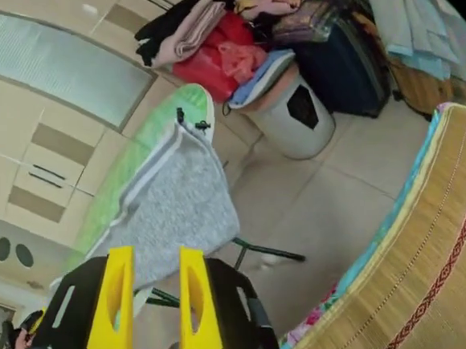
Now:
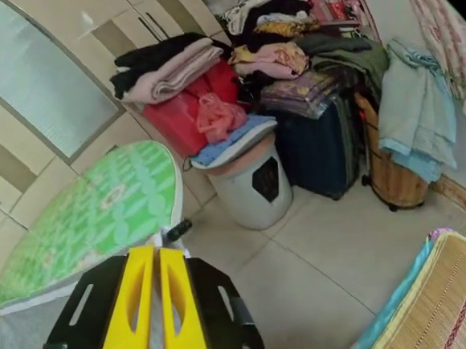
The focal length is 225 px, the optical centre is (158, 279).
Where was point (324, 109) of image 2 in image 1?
[329, 31]
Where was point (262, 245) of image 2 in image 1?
[314, 172]
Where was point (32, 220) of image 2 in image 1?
[97, 187]
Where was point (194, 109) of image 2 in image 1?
[217, 58]
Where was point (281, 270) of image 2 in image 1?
[335, 191]
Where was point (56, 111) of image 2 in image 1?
[96, 90]
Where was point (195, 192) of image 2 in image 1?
[241, 135]
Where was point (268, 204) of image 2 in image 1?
[311, 130]
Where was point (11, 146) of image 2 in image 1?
[65, 128]
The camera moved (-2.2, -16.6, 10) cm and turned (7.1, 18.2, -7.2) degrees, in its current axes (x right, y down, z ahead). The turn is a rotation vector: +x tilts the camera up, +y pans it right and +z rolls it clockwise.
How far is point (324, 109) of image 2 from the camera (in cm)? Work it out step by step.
Match in image 1: (329, 31)
Lens distortion: too large to triangulate
Depth by eye ≈ 58.1 cm
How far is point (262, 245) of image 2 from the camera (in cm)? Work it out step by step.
Match in image 1: (314, 172)
Lens distortion: too large to triangulate
Depth by eye ≈ 113.7 cm
